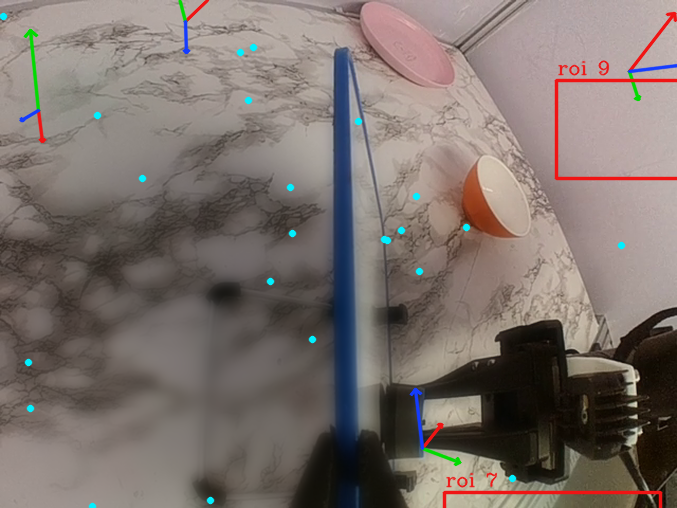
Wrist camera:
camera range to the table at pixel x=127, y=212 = 23.0 cm
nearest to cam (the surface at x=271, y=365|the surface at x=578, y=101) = the surface at x=271, y=365
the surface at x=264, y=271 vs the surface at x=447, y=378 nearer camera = the surface at x=447, y=378
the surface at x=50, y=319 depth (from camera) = 17.8 cm
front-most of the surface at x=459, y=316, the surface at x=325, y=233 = the surface at x=325, y=233
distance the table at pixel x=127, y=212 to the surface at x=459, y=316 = 34.2 cm
